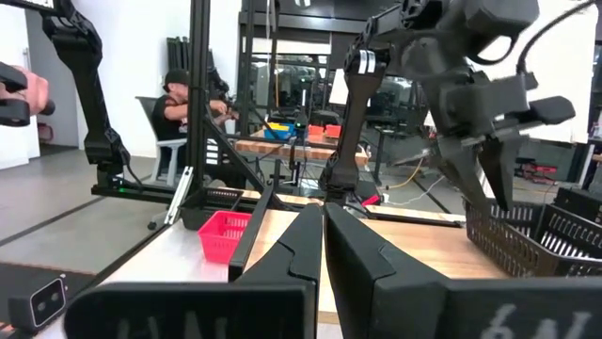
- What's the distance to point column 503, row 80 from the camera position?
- 28.0 cm
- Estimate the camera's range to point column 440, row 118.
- 32.6 cm
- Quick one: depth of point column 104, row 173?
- 80.6 cm
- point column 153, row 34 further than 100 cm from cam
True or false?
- true
